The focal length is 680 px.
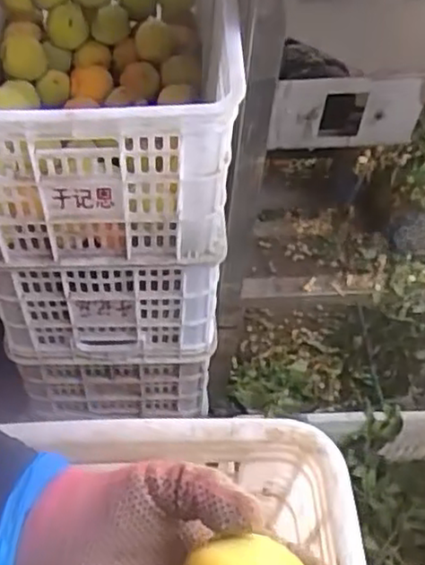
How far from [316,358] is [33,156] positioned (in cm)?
105.3

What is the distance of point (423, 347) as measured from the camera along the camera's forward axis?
1624 millimetres

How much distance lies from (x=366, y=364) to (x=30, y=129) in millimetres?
1135

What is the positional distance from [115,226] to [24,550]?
0.526 metres

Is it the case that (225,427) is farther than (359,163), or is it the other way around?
(359,163)

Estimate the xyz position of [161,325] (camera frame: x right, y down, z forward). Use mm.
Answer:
(-78, 65, 1030)

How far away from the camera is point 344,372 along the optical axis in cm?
160.4

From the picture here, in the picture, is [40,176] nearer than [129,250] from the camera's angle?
Yes

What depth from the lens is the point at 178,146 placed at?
0.694 m

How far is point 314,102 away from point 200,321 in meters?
0.359

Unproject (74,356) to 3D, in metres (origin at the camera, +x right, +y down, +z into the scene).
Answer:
(-0.226, 0.122, 1.103)

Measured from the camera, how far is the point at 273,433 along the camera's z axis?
0.482 m

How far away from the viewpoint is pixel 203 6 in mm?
1019

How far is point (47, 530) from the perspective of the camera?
13.41 inches

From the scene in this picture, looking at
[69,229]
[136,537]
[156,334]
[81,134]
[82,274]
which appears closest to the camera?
[136,537]

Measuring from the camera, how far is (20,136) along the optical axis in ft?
2.218

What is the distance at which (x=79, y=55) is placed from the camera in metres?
1.034

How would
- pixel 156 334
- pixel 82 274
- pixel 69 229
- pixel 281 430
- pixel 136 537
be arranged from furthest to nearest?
pixel 156 334, pixel 82 274, pixel 69 229, pixel 281 430, pixel 136 537

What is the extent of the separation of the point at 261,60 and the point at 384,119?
0.200 m

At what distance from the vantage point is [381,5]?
29.81 inches

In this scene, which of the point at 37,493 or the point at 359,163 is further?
the point at 359,163

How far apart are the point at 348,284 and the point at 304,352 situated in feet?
1.448

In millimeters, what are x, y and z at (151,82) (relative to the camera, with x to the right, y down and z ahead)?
(-92, -297, 1001)
